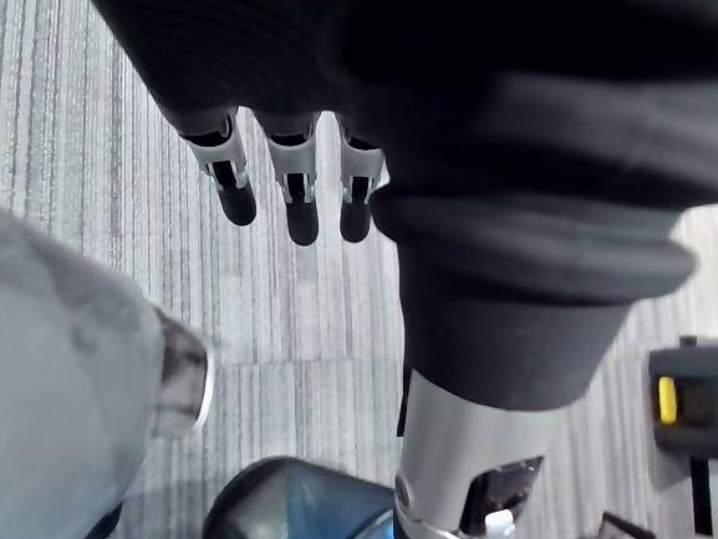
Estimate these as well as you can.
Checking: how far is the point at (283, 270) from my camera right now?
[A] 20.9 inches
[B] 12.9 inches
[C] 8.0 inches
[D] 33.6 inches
[A] 20.9 inches
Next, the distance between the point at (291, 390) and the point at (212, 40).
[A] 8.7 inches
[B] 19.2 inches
[B] 19.2 inches
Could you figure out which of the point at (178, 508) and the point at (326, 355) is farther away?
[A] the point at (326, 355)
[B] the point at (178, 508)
[A] the point at (326, 355)
